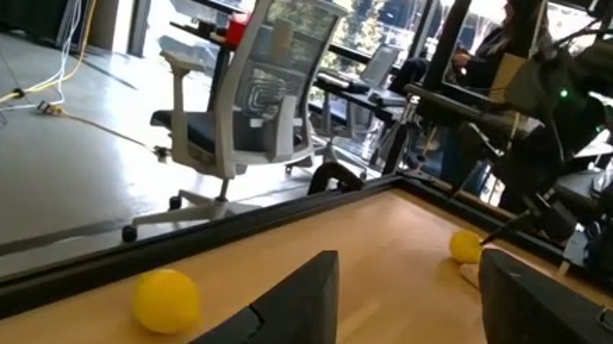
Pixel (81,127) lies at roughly 302 cm from the camera.
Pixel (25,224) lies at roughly 191 cm from the camera.
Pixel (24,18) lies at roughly 412 cm from the camera.
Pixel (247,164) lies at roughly 175 cm from the camera.
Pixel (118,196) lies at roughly 232 cm from the camera.
